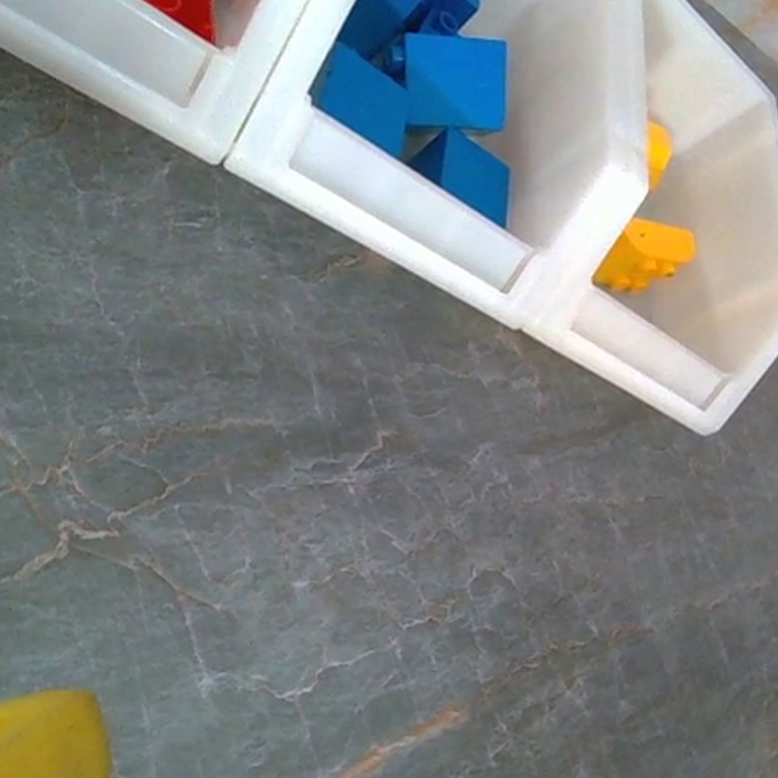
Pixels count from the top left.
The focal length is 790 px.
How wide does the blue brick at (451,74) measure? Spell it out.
Thirty-nine millimetres
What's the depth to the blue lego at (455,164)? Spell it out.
Two hundred eighty-seven millimetres
